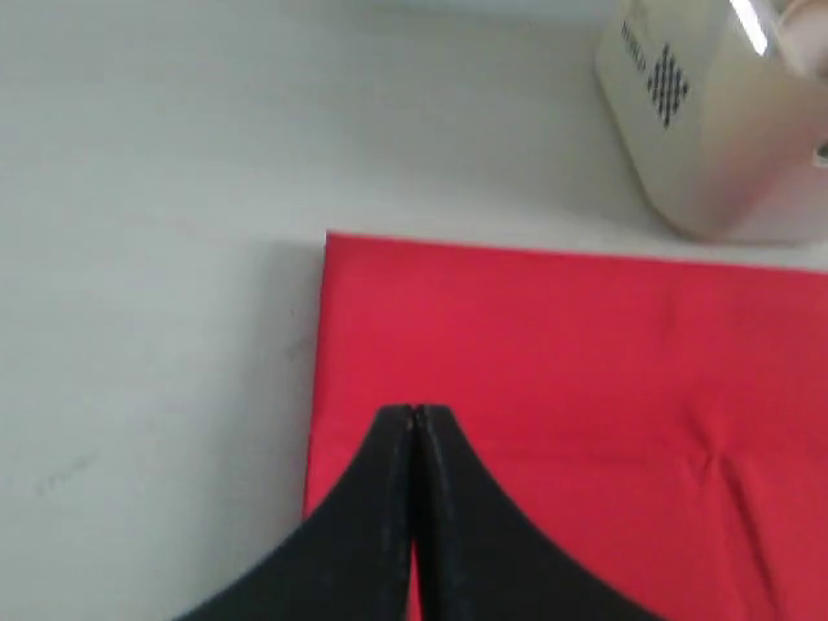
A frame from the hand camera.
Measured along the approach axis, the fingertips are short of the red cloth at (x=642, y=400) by 20 centimetres.
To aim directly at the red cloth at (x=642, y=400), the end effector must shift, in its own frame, down.
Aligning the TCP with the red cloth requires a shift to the right.
